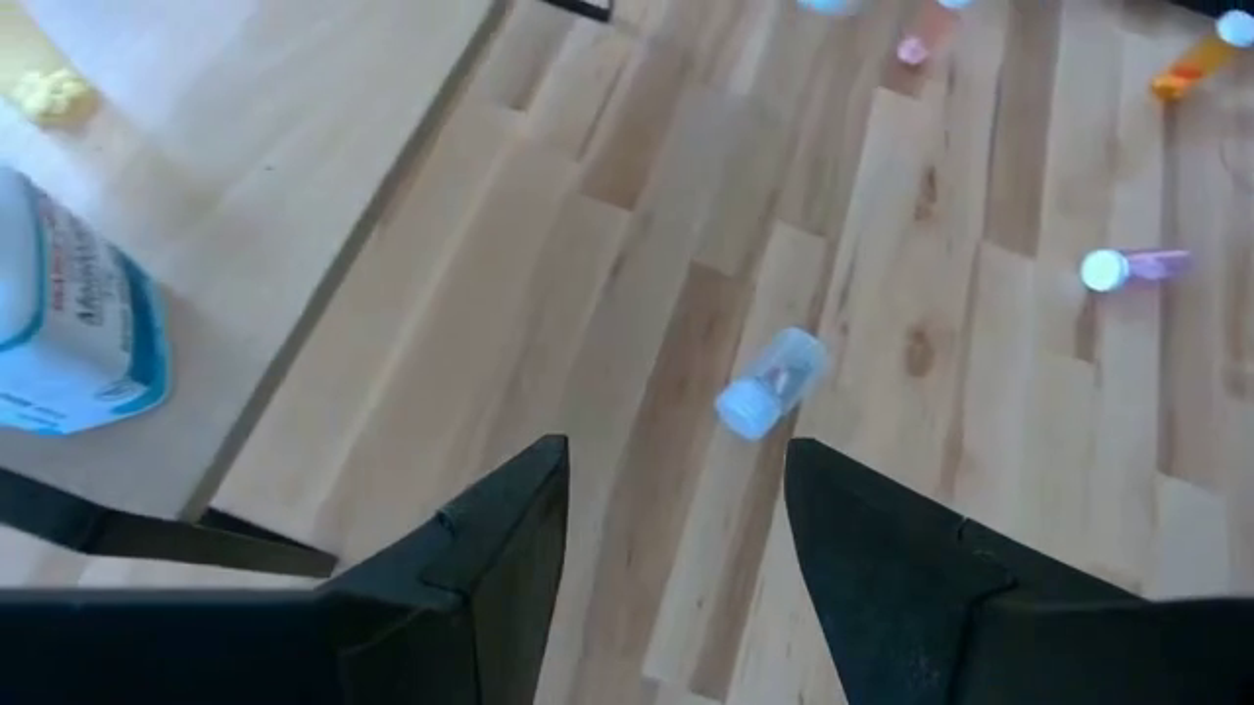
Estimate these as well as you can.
Prompt: If you average the pixel positions of the round white cap @ <747, 404> and the pink bottle @ <1111, 267>, is the result to the right or left of the round white cap @ <747, 404>? Answer in JSON.
Response: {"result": "right"}

Prompt: Ranking the objects by how close they appear to the image's bottom edge, closest first, does the round white cap @ <747, 404> rank above the pink bottle @ <1111, 267>? Answer in JSON.
Response: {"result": "yes"}

Prompt: Would a robot be mistaken if it reported that the pink bottle @ <1111, 267> appears left of the round white cap @ <747, 404> in the camera image? Answer in JSON.
Response: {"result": "yes"}

